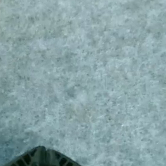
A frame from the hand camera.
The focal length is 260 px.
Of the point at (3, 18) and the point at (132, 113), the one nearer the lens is the point at (132, 113).
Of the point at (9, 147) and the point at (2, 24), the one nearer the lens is the point at (9, 147).
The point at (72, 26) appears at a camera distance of 7.2 in.
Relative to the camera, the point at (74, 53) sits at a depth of 6.9 in.
